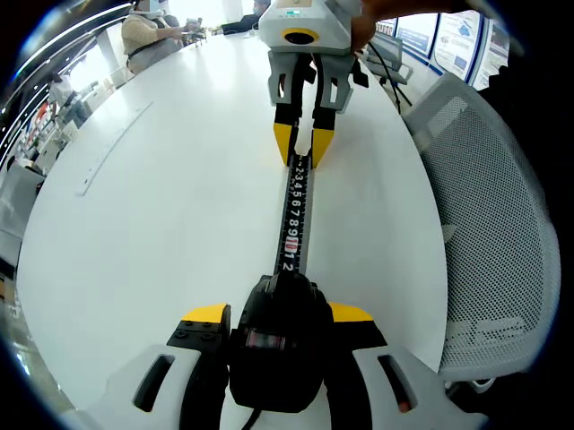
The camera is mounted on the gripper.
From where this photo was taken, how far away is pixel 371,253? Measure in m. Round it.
0.17 meters
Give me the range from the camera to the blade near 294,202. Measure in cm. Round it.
19 centimeters
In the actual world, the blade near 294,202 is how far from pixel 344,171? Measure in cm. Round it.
8 centimeters
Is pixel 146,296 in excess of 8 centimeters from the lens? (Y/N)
Y
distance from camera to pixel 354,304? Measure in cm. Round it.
15 centimeters
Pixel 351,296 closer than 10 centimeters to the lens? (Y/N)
N
